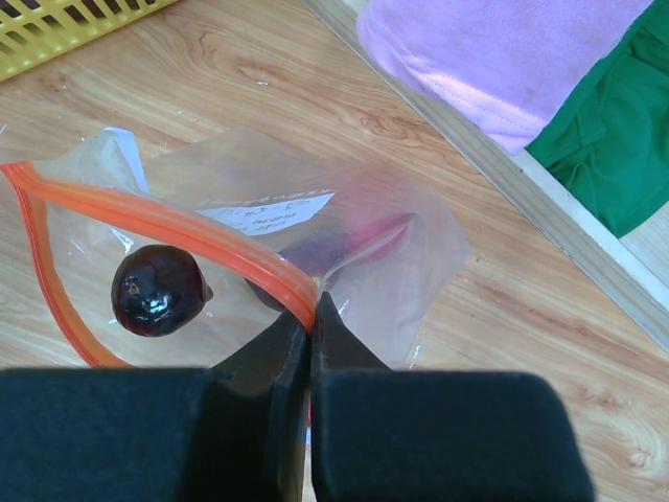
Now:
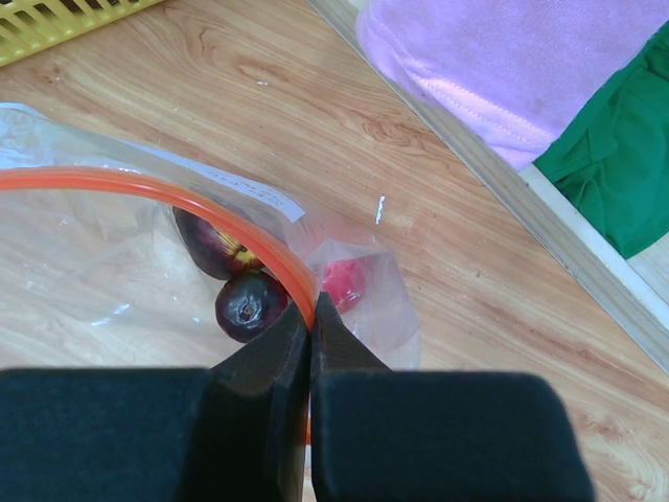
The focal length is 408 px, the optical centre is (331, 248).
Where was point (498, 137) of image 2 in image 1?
[493, 125]
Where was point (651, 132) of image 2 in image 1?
[637, 115]
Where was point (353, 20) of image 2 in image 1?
[352, 21]
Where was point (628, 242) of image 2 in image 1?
[620, 221]
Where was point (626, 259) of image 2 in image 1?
[619, 238]
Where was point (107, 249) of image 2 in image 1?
[120, 250]
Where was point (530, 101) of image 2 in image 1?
[522, 91]
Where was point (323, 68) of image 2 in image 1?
[320, 66]
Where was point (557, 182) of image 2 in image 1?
[550, 167]
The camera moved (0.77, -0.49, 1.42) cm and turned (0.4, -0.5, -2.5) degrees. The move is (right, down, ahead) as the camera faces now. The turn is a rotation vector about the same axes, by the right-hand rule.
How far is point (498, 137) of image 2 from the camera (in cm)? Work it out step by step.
Same point in image 1: (493, 125)
Lens distortion: small
Corrected for the turn = (493, 125) rotated by (-0.4, 0.5, 2.5) degrees = (502, 135)
Disparity in x = 502 - 498 = 4 px, too small to triangulate
Estimated depth ~ 17.3 cm
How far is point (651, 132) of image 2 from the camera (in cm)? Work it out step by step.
Same point in image 1: (637, 115)
Lens distortion: small
Corrected for the turn = (637, 115) rotated by (-0.4, 0.5, 2.5) degrees = (647, 131)
Disparity in x = 647 - 651 = -4 px, too small to triangulate
Estimated depth ~ 35.3 cm
